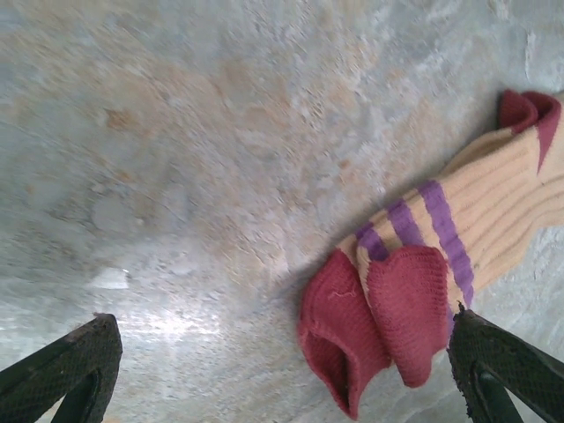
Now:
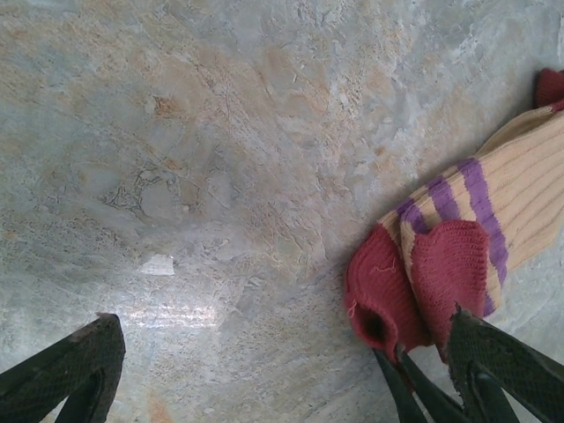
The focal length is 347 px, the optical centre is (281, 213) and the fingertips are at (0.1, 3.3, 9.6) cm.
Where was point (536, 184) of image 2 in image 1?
[500, 205]
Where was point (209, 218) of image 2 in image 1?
[164, 231]
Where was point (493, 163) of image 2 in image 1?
[454, 185]
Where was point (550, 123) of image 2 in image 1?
[509, 146]
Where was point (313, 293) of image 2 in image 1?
[276, 307]
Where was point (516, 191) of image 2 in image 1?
[480, 212]
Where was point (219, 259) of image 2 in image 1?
[176, 273]
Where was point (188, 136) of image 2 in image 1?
[141, 148]
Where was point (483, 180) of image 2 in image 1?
[445, 202]
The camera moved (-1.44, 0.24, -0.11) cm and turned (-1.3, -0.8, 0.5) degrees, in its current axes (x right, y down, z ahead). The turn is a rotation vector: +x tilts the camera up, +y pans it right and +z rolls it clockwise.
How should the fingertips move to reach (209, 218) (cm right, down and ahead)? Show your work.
Same point in image 1: (164, 231)
Lens distortion: small
Corrected for the turn = (164, 231) rotated by (1.3, 0.8, -0.5) degrees = (170, 224)
Shift in x = 170 − 209 = -39 px
Pixels from centre = 170 − 281 = -111 px
Depth = (focal length × move right − pixels from centre × move ahead) ÷ shift = (347 × (-1.44) − (-111) × (-0.11)) ÷ (-39) = (-499.68 − 12.21) ÷ (-39) = -511.89 ÷ (-39) = 13.1 cm
Right of the camera = (x − centre x) × depth ÷ focal length = (209 − 281) × 13.1 ÷ 347 = -2.7 cm
Down from the camera = (y − centre y) × depth ÷ focal length = (218 − 213) × 13.1 ÷ 347 = 0.2 cm
Offset = (right, down, depth) − fingertips = (-2.7, 0.2, 13.1) − (0.1, 3.3, 9.6) = (-2.8, -3.1, 3.5) cm
Would closing now pinch that exact spot? no
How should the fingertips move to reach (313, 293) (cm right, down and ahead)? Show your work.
Same point in image 1: (276, 307)
Lens distortion: small
Corrected for the turn = (276, 307) rotated by (1.3, 0.8, -0.5) degrees = (282, 299)
Shift in x = 282 − 313 = -31 px
Pixels from centre = 282 − 281 = 1 px
Depth = (focal length × move right − pixels from centre × move ahead) ÷ shift = (347 × (-1.44) − 1 × (-0.11)) ÷ (-31) = (-499.68 − (-0.11)) ÷ (-31) = -499.57 ÷ (-31) = 16.1 cm
Right of the camera = (x − centre x) × depth ÷ focal length = (313 − 281) × 16.1 ÷ 347 = 1.5 cm
Down from the camera = (y − centre y) × depth ÷ focal length = (293 − 213) × 16.1 ÷ 347 = 3.7 cm
Offset = (right, down, depth) − fingertips = (1.5, 3.7, 16.1) − (0.1, 3.3, 9.6) = (1.4, 0.4, 6.5) cm
Would closing now pinch that exact spot? no
